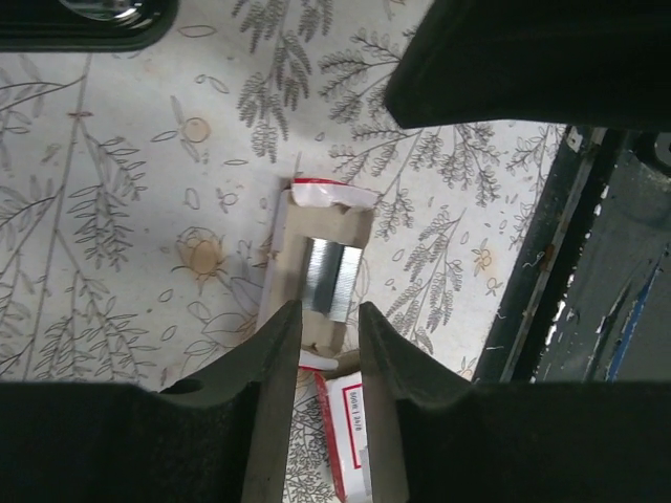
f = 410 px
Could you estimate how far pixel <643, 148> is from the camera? Approximately 22.5cm.
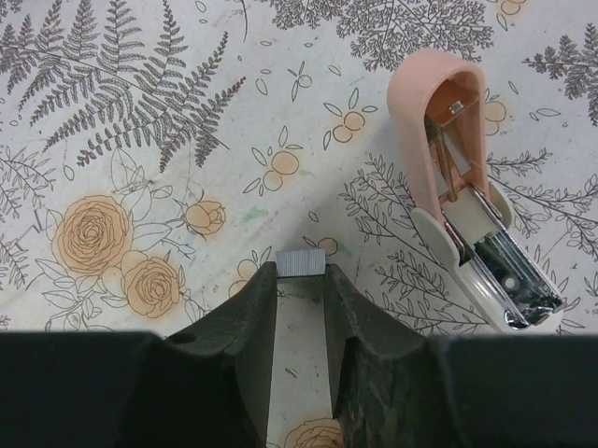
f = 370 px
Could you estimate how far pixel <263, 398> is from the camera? Approximately 10.2cm.
